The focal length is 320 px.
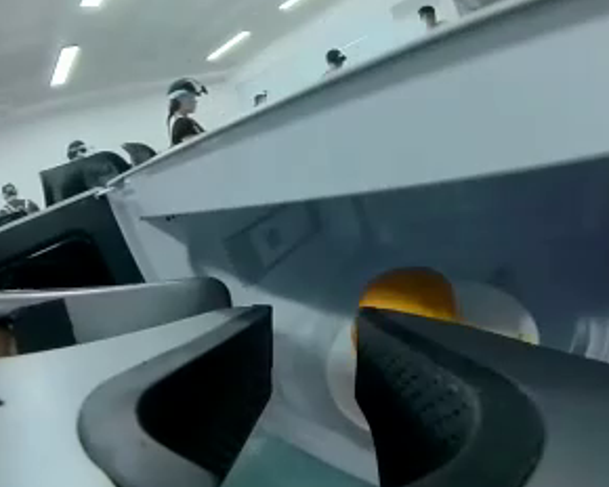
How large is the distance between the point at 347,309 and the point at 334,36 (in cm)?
537.8

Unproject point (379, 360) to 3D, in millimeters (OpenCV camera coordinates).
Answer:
(22, 36, 96)

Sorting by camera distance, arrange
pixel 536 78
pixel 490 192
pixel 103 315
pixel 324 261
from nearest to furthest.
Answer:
1. pixel 536 78
2. pixel 103 315
3. pixel 490 192
4. pixel 324 261

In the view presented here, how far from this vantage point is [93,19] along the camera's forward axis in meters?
2.944

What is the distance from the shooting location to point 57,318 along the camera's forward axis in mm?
101

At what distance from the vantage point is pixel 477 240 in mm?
318

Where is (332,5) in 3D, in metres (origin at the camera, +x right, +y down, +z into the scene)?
(0.451, -3.913, 4.246)

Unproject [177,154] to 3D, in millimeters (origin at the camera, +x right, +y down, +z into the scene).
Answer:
(-56, -37, 130)

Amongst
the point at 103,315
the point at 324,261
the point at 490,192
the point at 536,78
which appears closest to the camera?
the point at 536,78

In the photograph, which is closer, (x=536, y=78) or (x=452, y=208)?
(x=536, y=78)

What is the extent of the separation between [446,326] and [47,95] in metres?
5.767

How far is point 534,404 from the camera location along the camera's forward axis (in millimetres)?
52

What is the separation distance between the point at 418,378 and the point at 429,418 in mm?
10

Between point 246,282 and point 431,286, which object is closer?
point 431,286

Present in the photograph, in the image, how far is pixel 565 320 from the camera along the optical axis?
0.647ft

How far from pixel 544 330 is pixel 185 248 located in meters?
0.275

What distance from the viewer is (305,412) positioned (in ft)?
0.765

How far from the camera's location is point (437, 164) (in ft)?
0.211

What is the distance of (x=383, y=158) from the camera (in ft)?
0.236

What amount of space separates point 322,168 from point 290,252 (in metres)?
0.278

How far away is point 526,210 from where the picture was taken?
0.292 meters

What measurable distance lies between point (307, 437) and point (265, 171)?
0.690ft

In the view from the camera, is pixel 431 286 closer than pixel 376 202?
Yes
